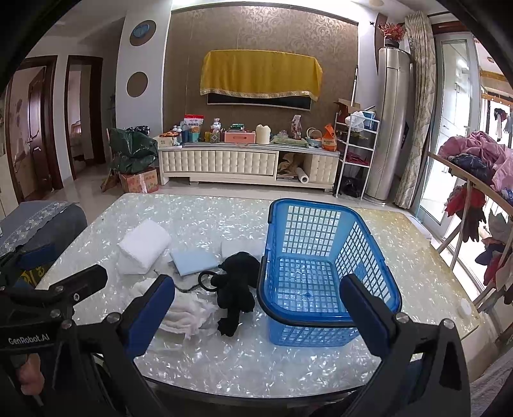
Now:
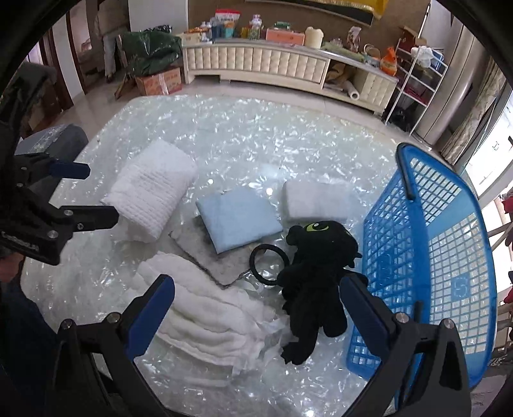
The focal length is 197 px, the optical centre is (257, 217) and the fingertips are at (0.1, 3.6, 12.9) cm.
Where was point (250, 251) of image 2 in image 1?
[198, 274]
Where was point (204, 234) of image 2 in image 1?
[174, 269]
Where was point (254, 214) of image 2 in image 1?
[202, 258]
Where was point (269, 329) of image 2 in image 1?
[208, 309]
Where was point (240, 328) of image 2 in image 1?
[191, 310]
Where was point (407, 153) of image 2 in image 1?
[282, 203]
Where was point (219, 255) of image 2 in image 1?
[182, 277]
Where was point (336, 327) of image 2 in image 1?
[248, 306]
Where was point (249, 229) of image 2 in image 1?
[199, 264]
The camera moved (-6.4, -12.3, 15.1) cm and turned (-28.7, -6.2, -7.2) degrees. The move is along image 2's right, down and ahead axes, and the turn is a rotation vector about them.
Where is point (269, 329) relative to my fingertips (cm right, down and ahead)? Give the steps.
Same point in image 1: (208, 309)
Lens distortion: large, but it mostly cancels out here
Corrected for the turn = (208, 309) rotated by (28.7, 6.2, 7.2) degrees = (230, 199)
Parallax in y = 199 - 329 = -130 px
Pixels from centre = 199 - 217 = -18 px
Depth = (focal length × move down - pixels from centre × move ahead) / parallax = (197 × (-12.3) - (-18) × 15.1) / (-130) = (-2423.1 - (-271.8)) / (-130) = -2151.3 / (-130) = 16.5 cm
Right of the camera ≈ 1.1 cm
Down from the camera ≈ 10.6 cm
From the fingertips = (right, down, depth) - fingertips = (1.1, 10.6, 16.5) - (0.1, 3.6, 12.9) = (1.0, 7.0, 3.6) cm
Between the fingers? no
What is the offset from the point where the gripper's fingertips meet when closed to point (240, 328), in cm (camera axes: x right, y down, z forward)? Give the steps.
Same point in image 1: (191, 310)
Lens distortion: large, but it mostly cancels out here
Corrected for the turn = (191, 310) rotated by (28.7, 6.2, 7.2) degrees = (215, 198)
Parallax in y = 198 - 328 = -130 px
Pixels from centre = 198 - 217 = -19 px
Depth = (focal length × move down - pixels from centre × move ahead) / parallax = (197 × (-12.3) - (-19) × 15.1) / (-130) = (-2423.1 - (-286.9)) / (-130) = -2136.2 / (-130) = 16.4 cm
Right of the camera ≈ -1.6 cm
Down from the camera ≈ 10.4 cm
From the fingertips = (right, down, depth) - fingertips = (-1.6, 10.4, 16.4) - (0.1, 3.6, 12.9) = (-1.7, 6.8, 3.5) cm
Between the fingers? no
